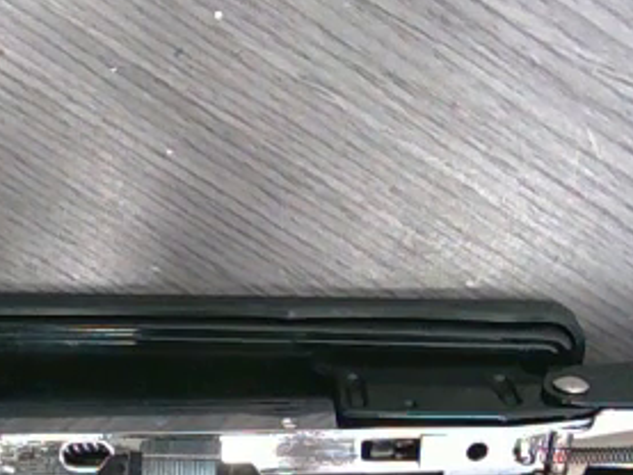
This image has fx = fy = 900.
How far back from the lens is the spot at [302, 444], in m?
0.159
Estimate the distance from the camera to the spot at [414, 364]. Use m.
0.172
Please report the distance between the lens and the spot at [597, 439]. Use m.
0.167
